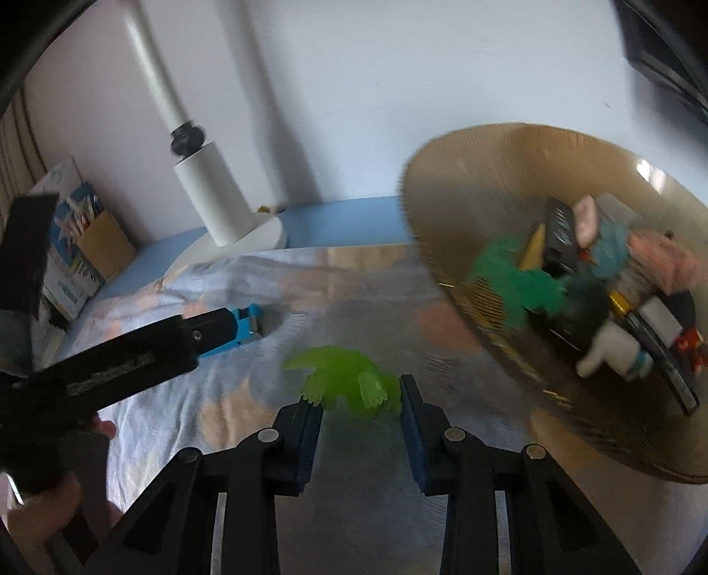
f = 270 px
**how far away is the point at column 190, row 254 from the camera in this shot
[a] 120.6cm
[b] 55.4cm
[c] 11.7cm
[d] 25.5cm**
d

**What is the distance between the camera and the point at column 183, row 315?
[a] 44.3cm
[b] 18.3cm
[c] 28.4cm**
b

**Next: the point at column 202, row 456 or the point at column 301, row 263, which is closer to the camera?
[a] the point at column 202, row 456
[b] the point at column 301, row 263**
a

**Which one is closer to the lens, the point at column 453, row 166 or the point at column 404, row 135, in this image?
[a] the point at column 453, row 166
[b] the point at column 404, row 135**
a

